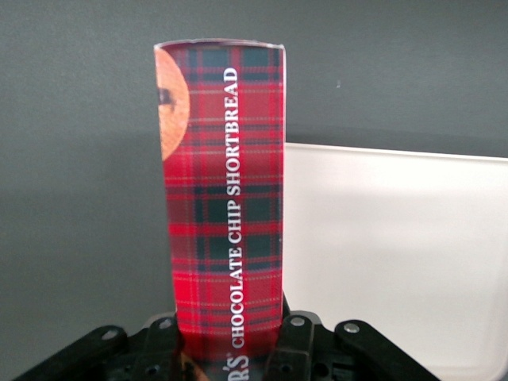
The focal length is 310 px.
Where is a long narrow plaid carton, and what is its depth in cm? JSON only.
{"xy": [221, 86], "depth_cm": 9.9}
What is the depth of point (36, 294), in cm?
31.2
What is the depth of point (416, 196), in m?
0.317
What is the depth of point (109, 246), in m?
0.311
